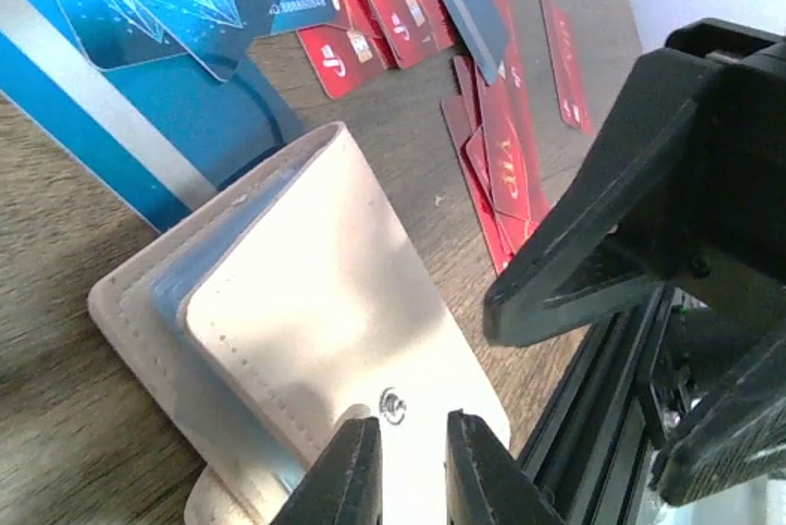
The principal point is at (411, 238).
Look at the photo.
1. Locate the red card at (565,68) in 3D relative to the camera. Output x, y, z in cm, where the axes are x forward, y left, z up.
(37.4, -9.9, 10.9)
